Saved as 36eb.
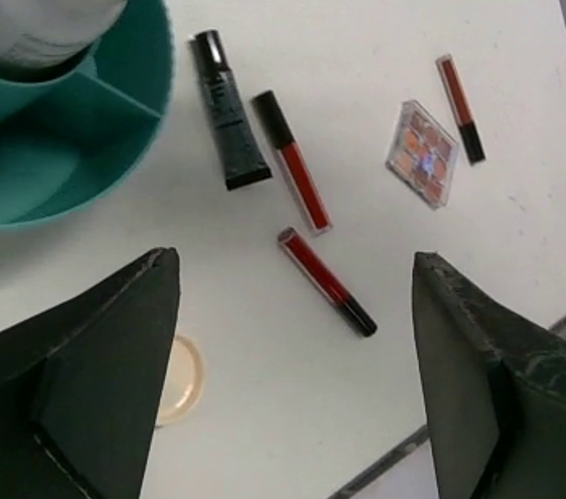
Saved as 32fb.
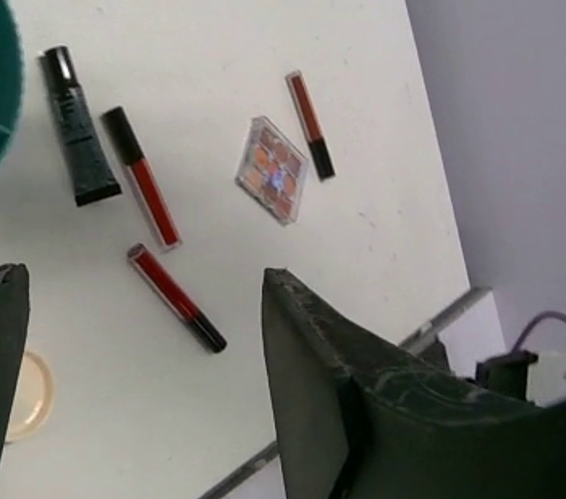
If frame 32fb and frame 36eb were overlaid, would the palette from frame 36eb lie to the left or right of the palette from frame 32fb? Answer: right
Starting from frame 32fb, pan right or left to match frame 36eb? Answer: left
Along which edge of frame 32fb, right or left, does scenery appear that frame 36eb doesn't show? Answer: right
